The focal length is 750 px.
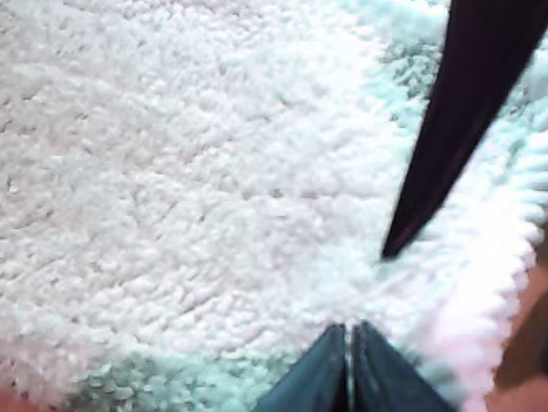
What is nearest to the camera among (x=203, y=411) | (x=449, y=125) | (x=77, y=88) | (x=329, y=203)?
(x=449, y=125)

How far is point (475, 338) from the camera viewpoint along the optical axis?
0.151 m

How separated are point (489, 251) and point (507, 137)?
0.032 meters

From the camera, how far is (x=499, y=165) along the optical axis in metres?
0.172

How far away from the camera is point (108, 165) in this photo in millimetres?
188

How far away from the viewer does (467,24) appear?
94 mm

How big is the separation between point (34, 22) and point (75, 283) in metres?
0.081

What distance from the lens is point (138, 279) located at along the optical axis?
17.2 cm

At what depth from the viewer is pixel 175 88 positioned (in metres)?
0.196

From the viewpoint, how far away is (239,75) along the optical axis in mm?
195

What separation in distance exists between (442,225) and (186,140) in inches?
2.63

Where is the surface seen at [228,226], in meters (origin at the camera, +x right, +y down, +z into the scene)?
(-0.011, 0.005, 0.176)

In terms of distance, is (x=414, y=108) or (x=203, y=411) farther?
(x=414, y=108)

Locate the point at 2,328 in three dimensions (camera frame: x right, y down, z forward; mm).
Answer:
(-58, 26, 168)

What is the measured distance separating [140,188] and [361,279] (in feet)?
0.192

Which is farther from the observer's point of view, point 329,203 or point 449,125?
point 329,203

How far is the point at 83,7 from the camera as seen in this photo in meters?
0.211
